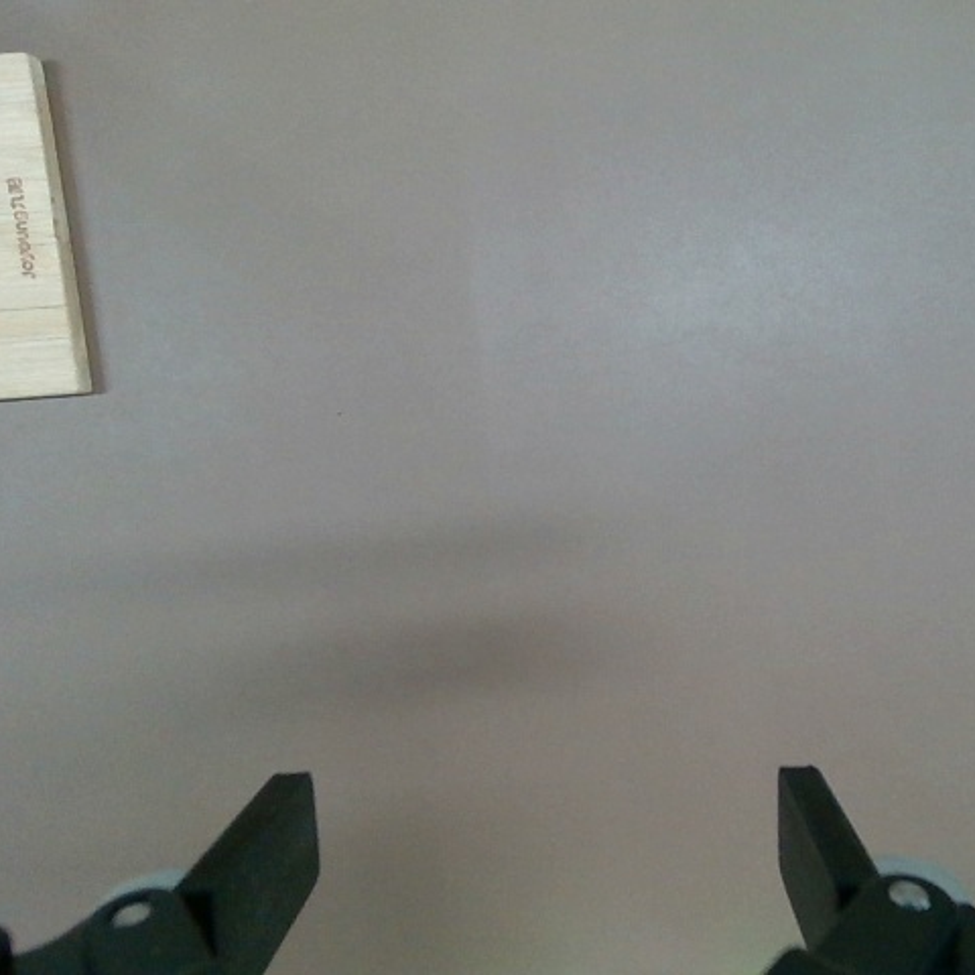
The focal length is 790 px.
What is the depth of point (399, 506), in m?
0.603
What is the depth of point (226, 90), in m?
0.562
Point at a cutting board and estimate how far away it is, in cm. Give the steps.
Position in the image: (7, 226)
Opposite edges: (19, 53), (19, 397)
Apparent span = 397 − 53 = 344 px
True span ≈ 23.9 cm
Distance from the camera = focal length × true span ÷ apparent span = 790 × 23.9 ÷ 344 = 54.9 cm
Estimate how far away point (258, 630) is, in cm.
61.7
